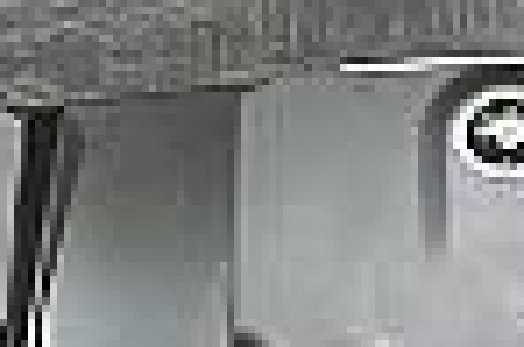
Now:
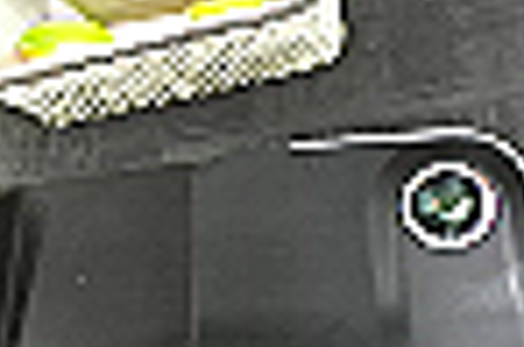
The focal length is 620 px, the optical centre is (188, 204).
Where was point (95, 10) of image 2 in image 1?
out of view
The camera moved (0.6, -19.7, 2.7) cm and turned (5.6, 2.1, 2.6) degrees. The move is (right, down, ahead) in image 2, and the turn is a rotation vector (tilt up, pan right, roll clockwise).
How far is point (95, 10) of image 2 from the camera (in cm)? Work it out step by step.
Match in image 1: out of view, so can't triangulate
Depth by eye ≈ 73.7 cm
